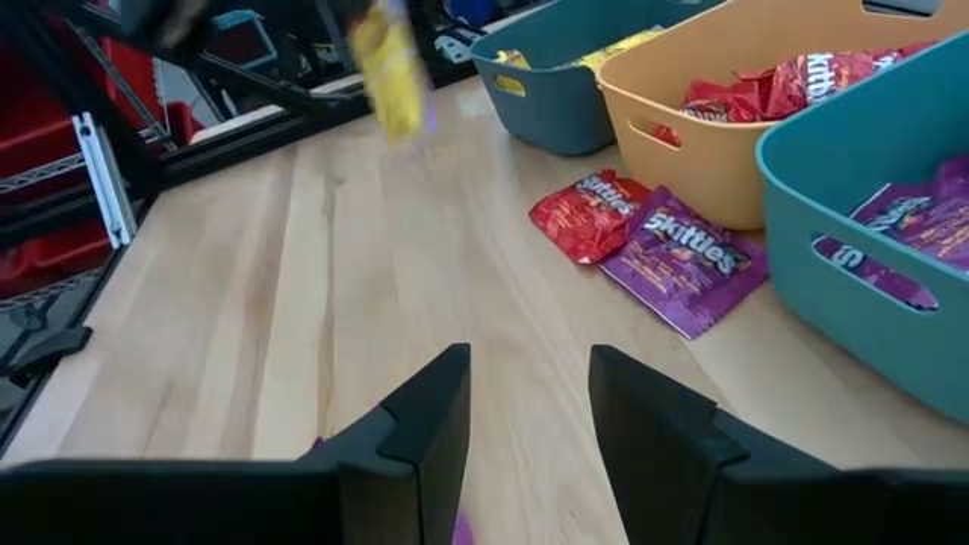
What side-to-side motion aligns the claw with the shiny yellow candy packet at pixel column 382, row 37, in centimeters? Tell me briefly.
Just about 6.6 cm left.

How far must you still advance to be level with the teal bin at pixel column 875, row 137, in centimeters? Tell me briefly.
About 16.1 cm, forward only.

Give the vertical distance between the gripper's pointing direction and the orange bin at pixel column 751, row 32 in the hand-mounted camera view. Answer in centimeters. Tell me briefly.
Should be 9.7 cm up.

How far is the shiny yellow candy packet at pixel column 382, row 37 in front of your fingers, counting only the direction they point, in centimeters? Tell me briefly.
Approx. 18.5 cm.

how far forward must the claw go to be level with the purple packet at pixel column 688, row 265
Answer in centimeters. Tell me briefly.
15.7 cm forward.

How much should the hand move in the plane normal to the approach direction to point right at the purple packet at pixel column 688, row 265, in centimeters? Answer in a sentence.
You'd move 9.8 cm right and 3.3 cm down.

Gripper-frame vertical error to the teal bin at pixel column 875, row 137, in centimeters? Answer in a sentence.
Go 3.4 cm up.

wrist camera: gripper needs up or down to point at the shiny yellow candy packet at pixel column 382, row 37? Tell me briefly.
Up, as the camera sees it.

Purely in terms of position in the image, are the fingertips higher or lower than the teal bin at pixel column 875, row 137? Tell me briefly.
The fingertips are lower in the image.

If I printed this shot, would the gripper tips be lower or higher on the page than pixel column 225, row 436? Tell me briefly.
The gripper tips are higher in the shot.

